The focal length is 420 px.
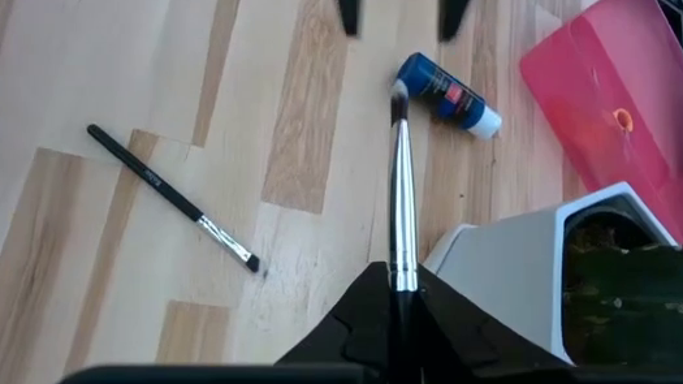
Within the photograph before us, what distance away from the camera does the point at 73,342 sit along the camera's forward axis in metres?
0.23

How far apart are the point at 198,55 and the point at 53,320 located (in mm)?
188

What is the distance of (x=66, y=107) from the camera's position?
0.26 meters

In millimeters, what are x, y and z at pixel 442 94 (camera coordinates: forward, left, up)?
(350, -84, 81)

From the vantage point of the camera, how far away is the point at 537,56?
1.390ft

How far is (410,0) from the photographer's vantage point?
399 millimetres

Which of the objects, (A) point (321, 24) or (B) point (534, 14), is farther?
(B) point (534, 14)

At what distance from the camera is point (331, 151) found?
0.33 meters

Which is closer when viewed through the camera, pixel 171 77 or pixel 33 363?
pixel 33 363

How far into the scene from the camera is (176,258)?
0.27 meters

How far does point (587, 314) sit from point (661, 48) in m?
0.43

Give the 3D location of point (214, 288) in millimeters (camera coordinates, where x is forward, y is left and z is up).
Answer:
(272, 81, -62)

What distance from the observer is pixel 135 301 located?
0.25 m

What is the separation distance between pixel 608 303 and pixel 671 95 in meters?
0.43

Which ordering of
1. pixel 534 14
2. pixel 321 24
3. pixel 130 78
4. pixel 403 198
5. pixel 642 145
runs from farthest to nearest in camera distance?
pixel 642 145
pixel 534 14
pixel 321 24
pixel 130 78
pixel 403 198

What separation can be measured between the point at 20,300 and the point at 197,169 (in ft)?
0.39

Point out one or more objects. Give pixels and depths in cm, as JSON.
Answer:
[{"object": "blue paint bottle", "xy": [446, 95], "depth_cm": 35.1}, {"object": "table", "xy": [220, 316], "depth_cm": 26.9}, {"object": "thin dark paintbrush", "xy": [398, 178], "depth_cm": 10.5}]

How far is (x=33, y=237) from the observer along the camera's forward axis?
0.777 feet
